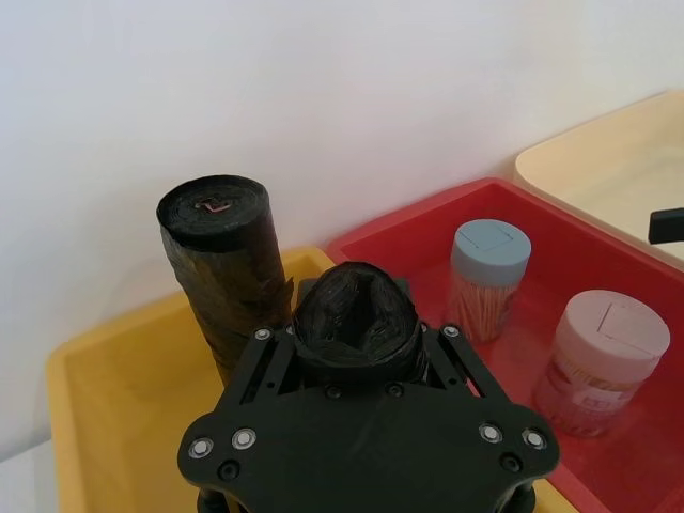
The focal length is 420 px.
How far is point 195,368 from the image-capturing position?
0.941ft

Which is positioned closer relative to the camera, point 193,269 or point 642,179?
point 193,269

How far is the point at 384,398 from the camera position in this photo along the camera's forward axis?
111 millimetres

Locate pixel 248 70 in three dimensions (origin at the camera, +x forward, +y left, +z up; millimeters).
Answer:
(236, 54, 101)

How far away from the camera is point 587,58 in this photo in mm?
388

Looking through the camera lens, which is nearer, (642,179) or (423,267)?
(423,267)

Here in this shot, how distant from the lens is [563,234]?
12.47 inches

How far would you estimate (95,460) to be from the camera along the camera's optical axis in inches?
8.20

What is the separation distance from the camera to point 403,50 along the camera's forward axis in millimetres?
280

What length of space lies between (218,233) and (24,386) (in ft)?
0.620

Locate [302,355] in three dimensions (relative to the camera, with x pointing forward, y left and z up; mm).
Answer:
(126, 12, -31)

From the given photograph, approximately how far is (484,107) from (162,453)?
0.343m

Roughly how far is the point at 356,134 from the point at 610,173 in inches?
14.01

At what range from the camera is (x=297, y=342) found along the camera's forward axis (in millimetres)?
130

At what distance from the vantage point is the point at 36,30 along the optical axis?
0.180 m

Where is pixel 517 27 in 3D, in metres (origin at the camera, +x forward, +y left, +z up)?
(0.320, -0.133, 0.171)

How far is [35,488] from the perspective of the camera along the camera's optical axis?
0.247 meters

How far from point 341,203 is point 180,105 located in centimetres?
13.8

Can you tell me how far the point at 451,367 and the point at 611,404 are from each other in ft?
0.497

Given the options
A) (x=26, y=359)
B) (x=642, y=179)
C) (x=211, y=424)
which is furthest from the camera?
(x=642, y=179)

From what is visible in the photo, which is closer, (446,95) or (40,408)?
(40,408)

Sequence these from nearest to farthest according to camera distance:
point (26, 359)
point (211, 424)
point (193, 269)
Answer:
1. point (211, 424)
2. point (193, 269)
3. point (26, 359)

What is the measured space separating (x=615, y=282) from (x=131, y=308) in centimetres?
32.4
